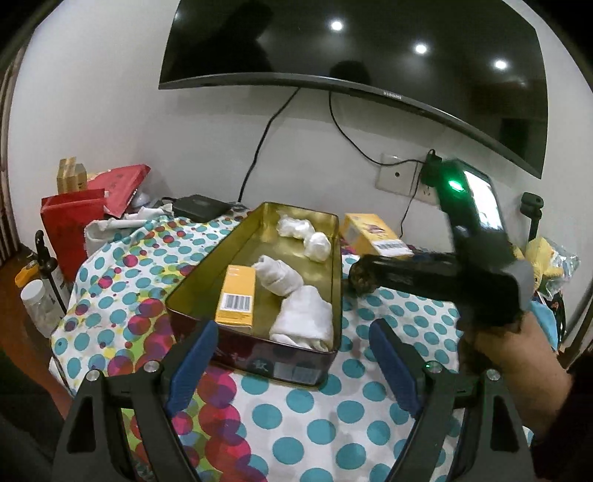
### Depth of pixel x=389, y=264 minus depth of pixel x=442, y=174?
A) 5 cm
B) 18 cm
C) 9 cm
A) 5 cm

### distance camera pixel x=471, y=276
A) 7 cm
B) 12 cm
B) 12 cm

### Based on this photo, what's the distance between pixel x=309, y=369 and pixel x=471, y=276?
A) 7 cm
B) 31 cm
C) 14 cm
C) 14 cm

